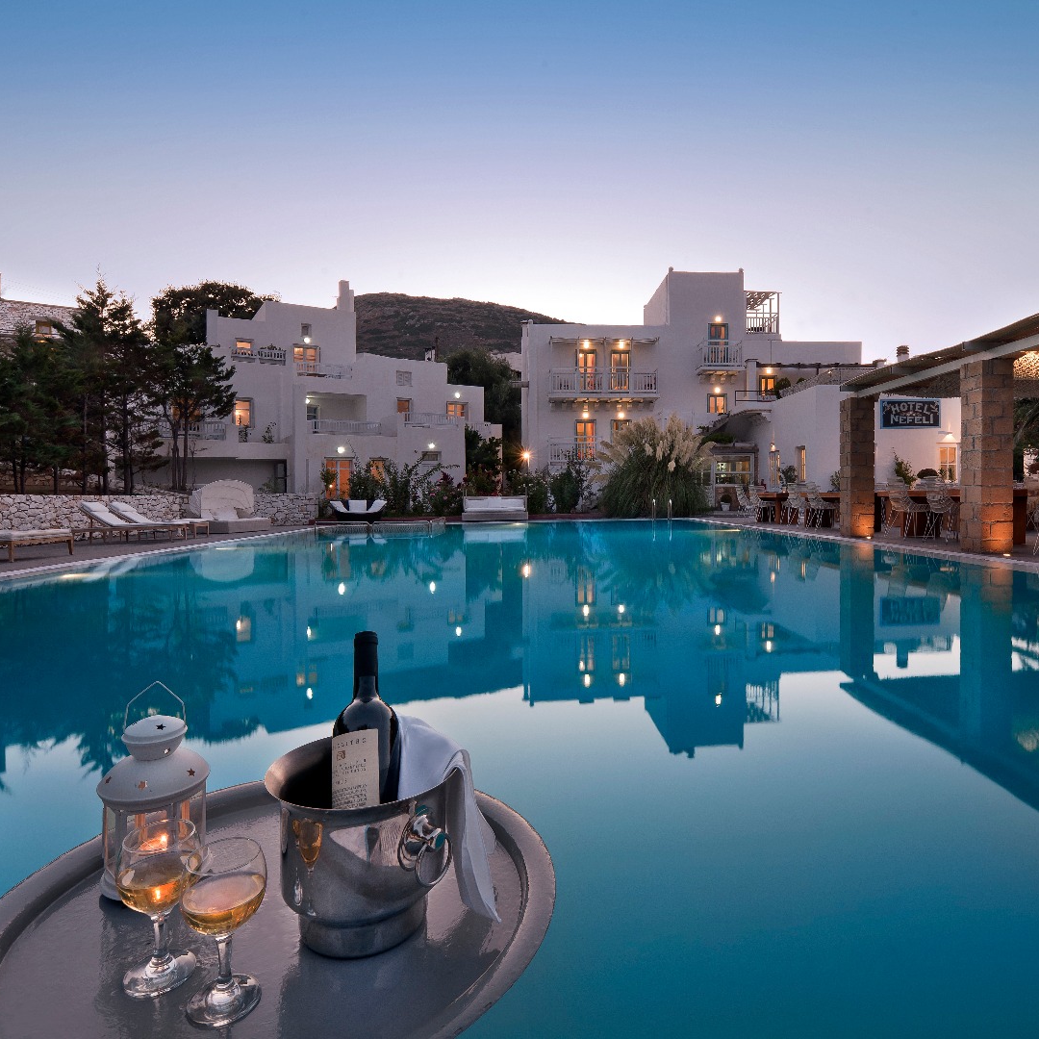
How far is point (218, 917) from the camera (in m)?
0.65
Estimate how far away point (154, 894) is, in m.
0.68
